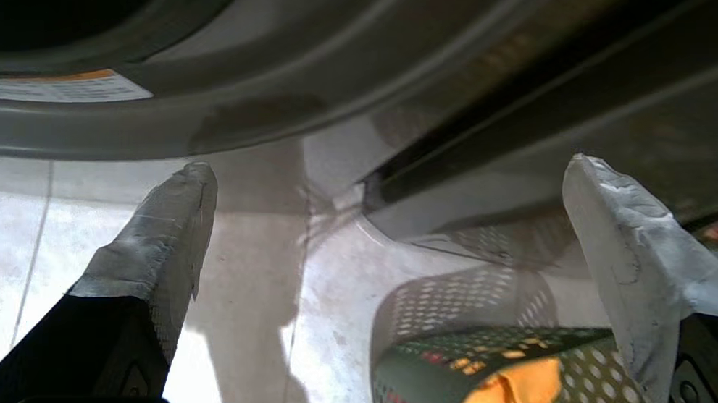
Prompt: Please give distance of the yellow-orange cloth at (510, 398) from the spot at (240, 312).
Response: 14.3 in

Prompt: Please give distance of the spot at (206, 402) from the spot at (214, 367).
Response: 1.7 in

Prompt: Please give distance of the spot at (521, 393) from the spot at (234, 237).
Response: 16.6 in

Prompt: Please give distance of the spot at (211, 330) from the spot at (17, 313).
Response: 9.1 in

Prompt: Give me the range from the camera to the yellow-orange cloth at (510, 398).
Response: 22.9 in

Prompt: What is the depth value of the spot at (521, 393)?
Response: 22.9 in

